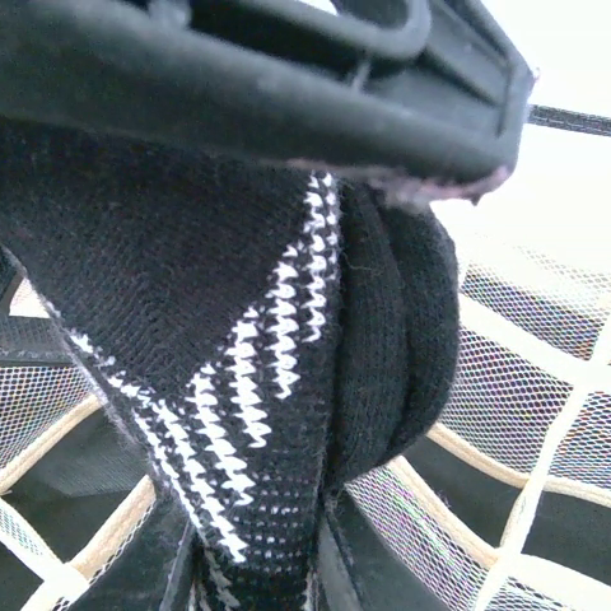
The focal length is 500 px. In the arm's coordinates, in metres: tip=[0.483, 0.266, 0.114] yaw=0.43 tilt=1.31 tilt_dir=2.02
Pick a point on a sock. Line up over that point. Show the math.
Sock: at (217, 320)
Going straight down, the gripper lands at: (256, 488)
Gap right in the image ≈ -0.002 m
Gap up in the image ≈ -0.005 m, ignoring height (the point only appears above the landing spot because of the viewpoint)
Image right, in the arm's axes = (cos(yaw), sin(yaw)) = (cos(0.43), sin(0.43)) = (0.909, 0.417)
Image up, in the arm's axes = (-sin(yaw), cos(yaw)) = (-0.417, 0.909)
Move = gap right × image right + gap up × image up = -0.002 × (0.909, 0.417) + (-0.005) × (-0.417, 0.909) = (0.000, -0.005) m
New position = tip + move = (0.483, 0.266) + (0.000, -0.005) = (0.483, 0.261) m
Distance to move = √(0.000² + (-0.005)²) = 0.005 m
Lined up before moving (within 0.02 m)? 0.005 < 0.02, so yes
